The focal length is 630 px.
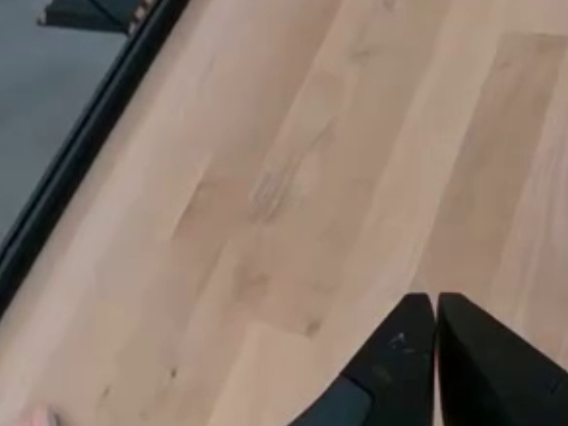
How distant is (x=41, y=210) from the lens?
20.40 inches

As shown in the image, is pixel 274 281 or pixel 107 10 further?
pixel 107 10

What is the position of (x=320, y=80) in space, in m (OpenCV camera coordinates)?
(0.030, -0.102, 0.485)

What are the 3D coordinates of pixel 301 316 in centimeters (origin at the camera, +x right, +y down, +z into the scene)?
(1.2, 6.5, 39.7)

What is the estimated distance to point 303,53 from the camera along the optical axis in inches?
19.94

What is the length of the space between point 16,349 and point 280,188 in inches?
8.77

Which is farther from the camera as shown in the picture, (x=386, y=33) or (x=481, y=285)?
(x=386, y=33)

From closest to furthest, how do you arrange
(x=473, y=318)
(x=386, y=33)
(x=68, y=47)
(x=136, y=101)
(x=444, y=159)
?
(x=473, y=318), (x=444, y=159), (x=386, y=33), (x=136, y=101), (x=68, y=47)

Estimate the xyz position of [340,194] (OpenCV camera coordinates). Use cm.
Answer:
(3.9, -1.2, 42.8)

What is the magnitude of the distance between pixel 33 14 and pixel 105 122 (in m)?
1.947

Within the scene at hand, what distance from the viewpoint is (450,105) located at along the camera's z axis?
425 millimetres

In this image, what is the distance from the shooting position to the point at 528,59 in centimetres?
41.6

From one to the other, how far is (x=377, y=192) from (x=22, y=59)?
6.634 feet

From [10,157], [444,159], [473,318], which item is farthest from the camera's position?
[10,157]

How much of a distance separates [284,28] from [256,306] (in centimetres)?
24.4

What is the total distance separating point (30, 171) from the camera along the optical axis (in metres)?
1.876

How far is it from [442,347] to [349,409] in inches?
1.22

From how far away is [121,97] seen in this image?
55.9cm

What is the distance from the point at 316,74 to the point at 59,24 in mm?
1932

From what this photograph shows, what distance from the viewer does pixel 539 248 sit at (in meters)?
0.350

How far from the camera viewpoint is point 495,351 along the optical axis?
0.078m

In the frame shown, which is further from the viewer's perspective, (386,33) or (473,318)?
(386,33)

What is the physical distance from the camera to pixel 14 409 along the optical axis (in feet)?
1.493
